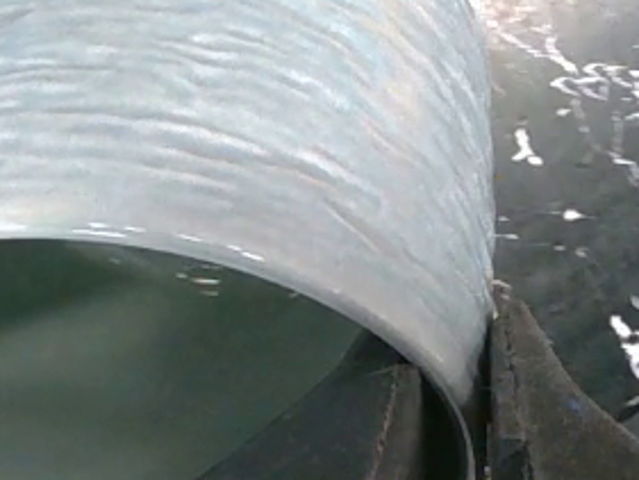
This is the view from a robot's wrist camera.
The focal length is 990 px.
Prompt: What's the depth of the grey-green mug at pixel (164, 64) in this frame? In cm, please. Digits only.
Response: 11.3

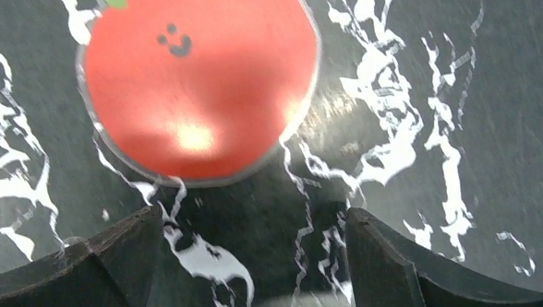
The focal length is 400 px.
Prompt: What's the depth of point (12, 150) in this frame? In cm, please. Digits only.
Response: 14.6

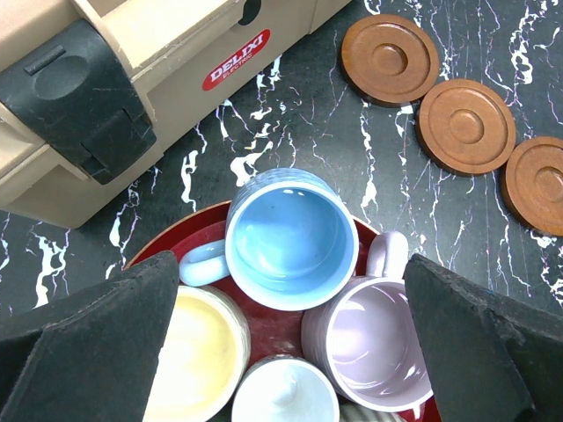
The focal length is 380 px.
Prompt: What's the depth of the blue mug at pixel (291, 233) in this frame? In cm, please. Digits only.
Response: 32.4

